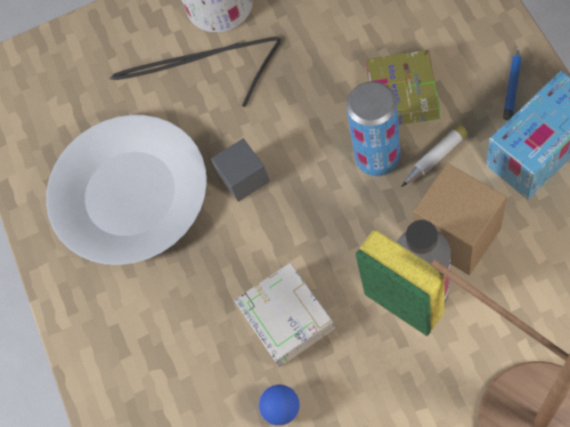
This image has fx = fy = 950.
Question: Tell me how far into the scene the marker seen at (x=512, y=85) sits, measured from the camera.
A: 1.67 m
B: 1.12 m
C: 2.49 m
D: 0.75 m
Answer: B

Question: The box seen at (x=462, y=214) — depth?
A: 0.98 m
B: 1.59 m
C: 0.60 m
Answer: A

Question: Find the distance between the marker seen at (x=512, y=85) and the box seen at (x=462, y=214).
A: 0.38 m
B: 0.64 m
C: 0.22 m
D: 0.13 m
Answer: C

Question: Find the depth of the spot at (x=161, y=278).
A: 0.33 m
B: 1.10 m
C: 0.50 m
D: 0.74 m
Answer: B

